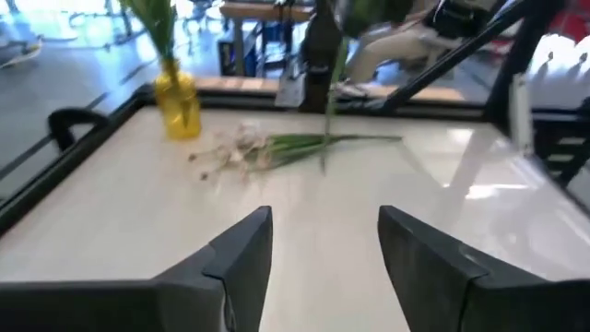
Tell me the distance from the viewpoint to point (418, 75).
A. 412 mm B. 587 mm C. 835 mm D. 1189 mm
B

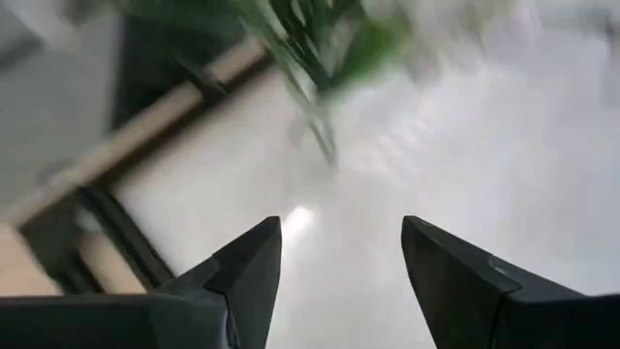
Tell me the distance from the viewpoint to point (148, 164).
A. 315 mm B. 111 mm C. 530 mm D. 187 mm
A

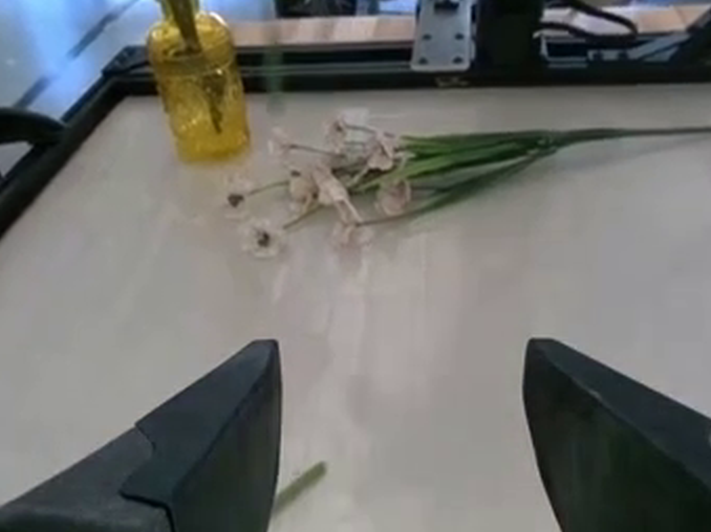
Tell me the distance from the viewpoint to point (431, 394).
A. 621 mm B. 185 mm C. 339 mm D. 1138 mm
C

